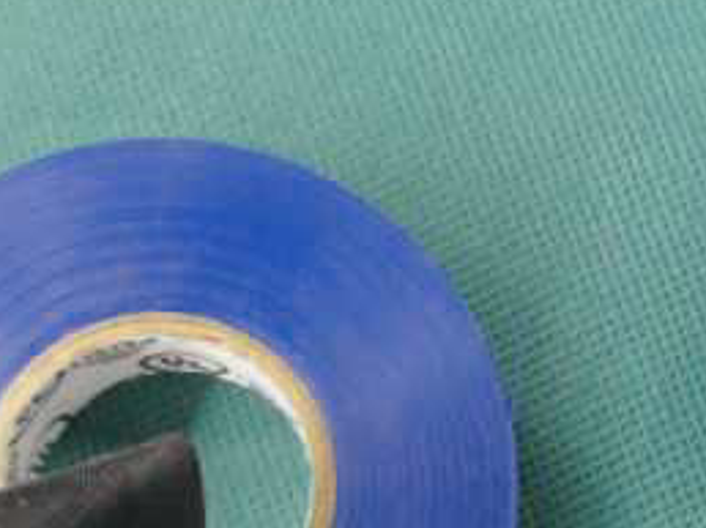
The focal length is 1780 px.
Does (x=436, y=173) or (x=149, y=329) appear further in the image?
(x=436, y=173)

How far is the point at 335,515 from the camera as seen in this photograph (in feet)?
0.595

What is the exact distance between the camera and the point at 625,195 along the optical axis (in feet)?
0.688

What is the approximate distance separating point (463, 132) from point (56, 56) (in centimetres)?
4.9

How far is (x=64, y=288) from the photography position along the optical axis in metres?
0.187

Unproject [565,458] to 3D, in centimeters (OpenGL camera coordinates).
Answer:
(2.4, -2.2, -20.2)

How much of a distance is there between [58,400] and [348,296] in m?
0.033

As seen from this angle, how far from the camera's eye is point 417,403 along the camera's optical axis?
0.184 m

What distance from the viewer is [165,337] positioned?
18.6 cm

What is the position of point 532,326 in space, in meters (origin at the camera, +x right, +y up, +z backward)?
(0.021, -0.007, -0.206)

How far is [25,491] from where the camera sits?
0.134 meters

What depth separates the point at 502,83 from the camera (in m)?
0.214

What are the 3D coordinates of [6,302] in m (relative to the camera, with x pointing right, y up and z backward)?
(-0.035, -0.004, -0.187)

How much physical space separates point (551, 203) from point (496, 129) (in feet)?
0.036

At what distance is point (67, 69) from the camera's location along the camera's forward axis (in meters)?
0.214

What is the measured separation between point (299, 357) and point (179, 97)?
43 mm

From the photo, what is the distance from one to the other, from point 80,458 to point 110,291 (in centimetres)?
2.6

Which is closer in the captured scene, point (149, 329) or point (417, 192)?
point (149, 329)

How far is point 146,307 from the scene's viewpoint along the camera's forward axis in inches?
7.33
